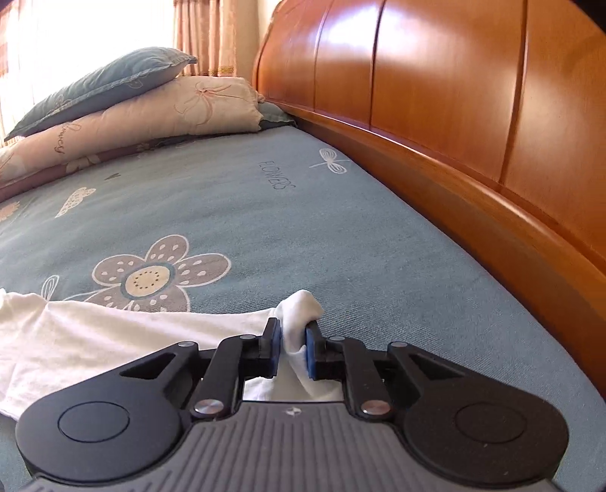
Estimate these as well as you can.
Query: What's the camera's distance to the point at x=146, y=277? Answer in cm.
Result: 23.9cm
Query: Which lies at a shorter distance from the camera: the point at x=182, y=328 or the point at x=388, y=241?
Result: The point at x=182, y=328
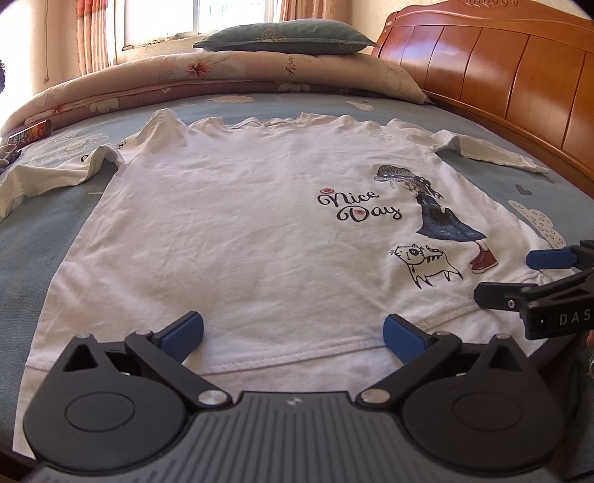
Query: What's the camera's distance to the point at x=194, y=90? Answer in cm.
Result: 82.7cm
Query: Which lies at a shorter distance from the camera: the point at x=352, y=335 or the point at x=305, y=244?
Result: The point at x=352, y=335
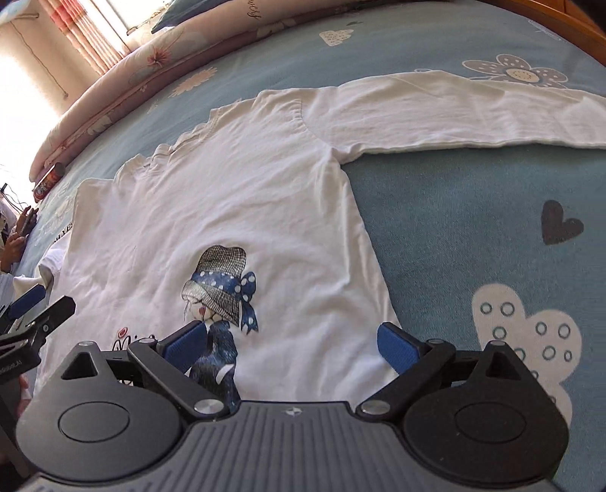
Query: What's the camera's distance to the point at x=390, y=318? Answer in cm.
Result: 15.0cm
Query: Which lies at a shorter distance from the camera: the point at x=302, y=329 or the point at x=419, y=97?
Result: The point at x=302, y=329
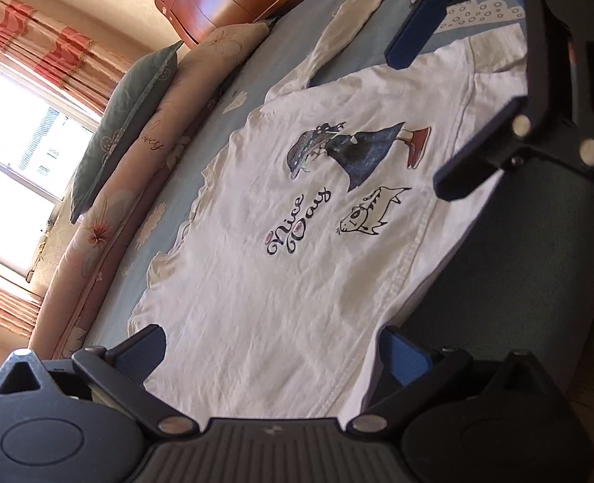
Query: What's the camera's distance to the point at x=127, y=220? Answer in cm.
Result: 95.0cm
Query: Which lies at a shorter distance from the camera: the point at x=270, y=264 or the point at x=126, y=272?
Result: The point at x=270, y=264
